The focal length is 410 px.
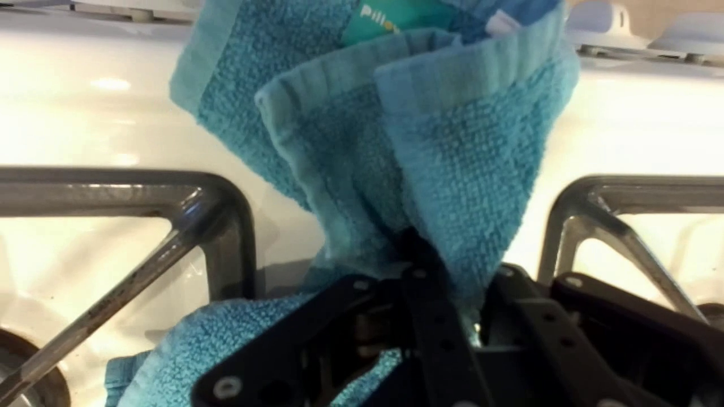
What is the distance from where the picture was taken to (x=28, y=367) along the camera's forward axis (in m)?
0.151

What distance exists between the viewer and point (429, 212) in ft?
0.416

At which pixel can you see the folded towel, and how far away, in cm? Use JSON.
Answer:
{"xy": [470, 141], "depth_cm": 12.1}

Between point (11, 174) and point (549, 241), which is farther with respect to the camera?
point (549, 241)

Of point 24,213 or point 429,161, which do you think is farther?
point 24,213

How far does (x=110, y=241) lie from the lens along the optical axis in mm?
194

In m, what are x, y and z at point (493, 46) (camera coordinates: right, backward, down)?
(0.035, -0.114, -0.044)

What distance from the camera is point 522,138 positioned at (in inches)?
4.82

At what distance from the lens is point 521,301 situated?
105 millimetres

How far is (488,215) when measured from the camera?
12.3cm

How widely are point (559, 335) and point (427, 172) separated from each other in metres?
0.056

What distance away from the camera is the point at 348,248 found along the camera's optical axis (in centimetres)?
14.7

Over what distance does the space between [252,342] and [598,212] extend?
0.161 m

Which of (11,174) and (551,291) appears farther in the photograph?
(11,174)

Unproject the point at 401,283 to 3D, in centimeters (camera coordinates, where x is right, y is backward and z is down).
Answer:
(1.1, -12.4, 2.3)

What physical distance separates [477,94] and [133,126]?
124 millimetres

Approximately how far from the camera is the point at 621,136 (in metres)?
0.187

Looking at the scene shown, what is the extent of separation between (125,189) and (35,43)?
5.6cm
